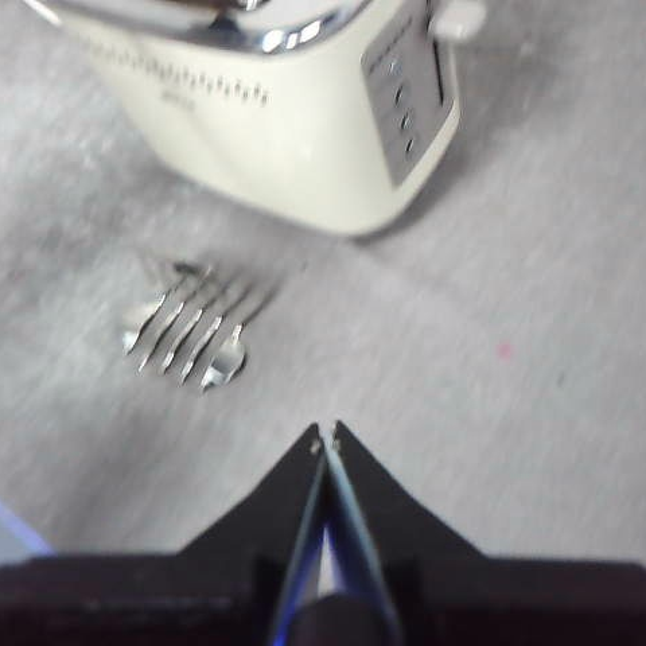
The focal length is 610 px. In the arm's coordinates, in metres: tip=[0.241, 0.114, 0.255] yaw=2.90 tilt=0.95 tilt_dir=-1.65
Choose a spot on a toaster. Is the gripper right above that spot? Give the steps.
Toaster: at (291, 121)
Going straight down, the gripper lands at: (424, 613)
Error right in the picture: about -0.045 m
Error up in the picture: about 0.233 m
Picture right, in the arm's axes = (cos(yaw), sin(yaw)) = (cos(2.90), sin(2.90)) = (-0.971, 0.239)
Picture up, in the arm's axes = (-sin(yaw), cos(yaw)) = (-0.239, -0.971)
Move = error right * picture right + error up * picture up = -0.045 * (-0.971, 0.239) + 0.233 * (-0.239, -0.971) = (-0.012, -0.237) m
Goal = tip + move = (0.241, 0.114) + (-0.012, -0.237) = (0.229, -0.123) m
Length of the move = sqrt((-0.012)^2 + (-0.237)^2) = 0.237 m
Lined up (within 0.02 m)? 0.237 >= 0.02, so no
